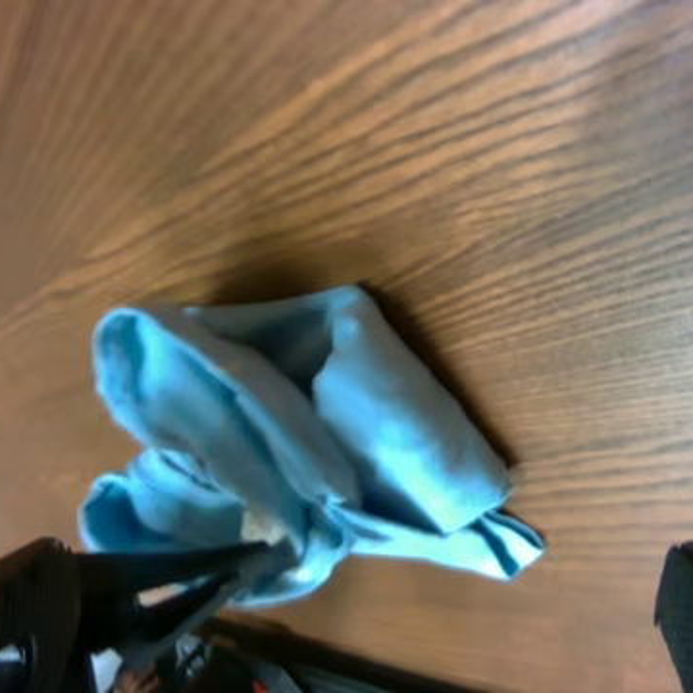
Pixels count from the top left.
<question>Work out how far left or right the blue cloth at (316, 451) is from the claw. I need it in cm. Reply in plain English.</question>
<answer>2.0 cm to the left to line up with the blue cloth.</answer>
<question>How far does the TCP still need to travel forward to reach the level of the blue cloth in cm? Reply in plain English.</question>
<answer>12.0 cm from the fingertips.</answer>
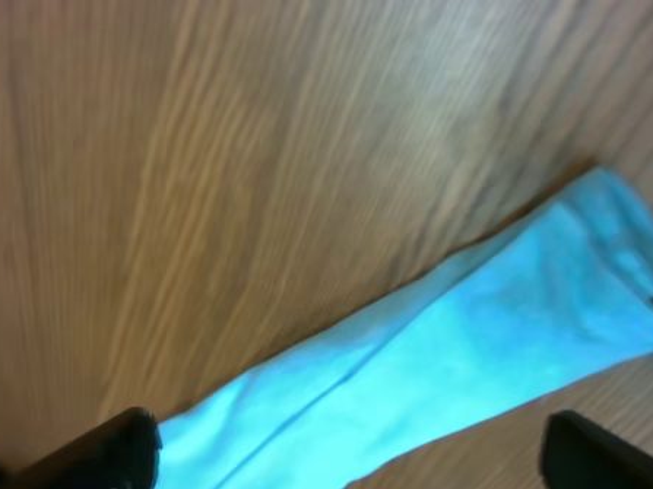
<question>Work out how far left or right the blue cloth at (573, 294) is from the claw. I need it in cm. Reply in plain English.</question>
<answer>10.1 cm to the right to line up with the blue cloth.</answer>
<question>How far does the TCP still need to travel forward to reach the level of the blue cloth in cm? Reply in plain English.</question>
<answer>11.9 cm from the fingertips.</answer>
